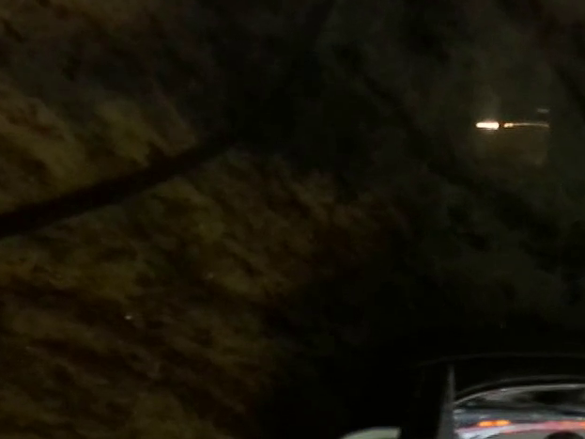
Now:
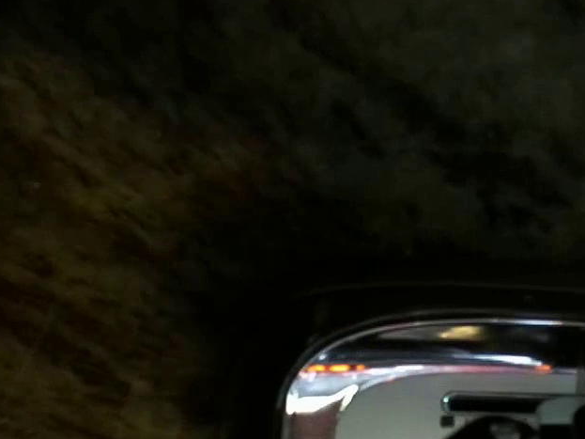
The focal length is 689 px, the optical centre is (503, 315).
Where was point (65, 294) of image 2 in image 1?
[219, 360]
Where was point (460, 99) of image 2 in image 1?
[552, 205]
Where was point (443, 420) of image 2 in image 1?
out of view
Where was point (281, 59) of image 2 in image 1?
[412, 179]
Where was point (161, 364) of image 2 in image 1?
[288, 418]
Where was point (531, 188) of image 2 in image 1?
out of view
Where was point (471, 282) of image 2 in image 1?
[559, 352]
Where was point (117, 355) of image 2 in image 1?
[253, 411]
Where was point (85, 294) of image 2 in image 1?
[235, 360]
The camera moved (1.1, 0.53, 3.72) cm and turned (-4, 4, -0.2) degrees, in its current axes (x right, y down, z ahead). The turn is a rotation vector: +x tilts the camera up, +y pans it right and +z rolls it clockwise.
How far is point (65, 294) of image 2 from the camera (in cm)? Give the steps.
Match in image 1: (219, 360)
Lens distortion: small
Corrected for the turn = (219, 360) rotated by (4, -4, 0.2) degrees = (162, 311)
Shift in x = 162 - 65 = 97 px
Pixels from centre = 162 - 503 = -341 px
Depth = (focal length * move right - pixels from centre * move ahead) / shift = (689 * 1.1 - (-341) * 3.72) / 97 = (757.9 - (-1268.52)) / 97 = 2026.42 / 97 = 20.9 cm
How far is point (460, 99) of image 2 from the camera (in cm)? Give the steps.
Match in image 1: (552, 205)
Lens distortion: small
Corrected for the turn = (552, 205) rotated by (4, -4, 0.2) degrees = (505, 155)
Shift in y = 155 - 99 = 56 px
Pixels from centre = 155 - 315 = -160 px
Depth = (focal length * move down - pixels from centre * move ahead) / shift = (689 * 0.53 - (-160) * 3.72) / 56 = (365.17 - (-595.2)) / 56 = 960.37 / 56 = 17.1 cm
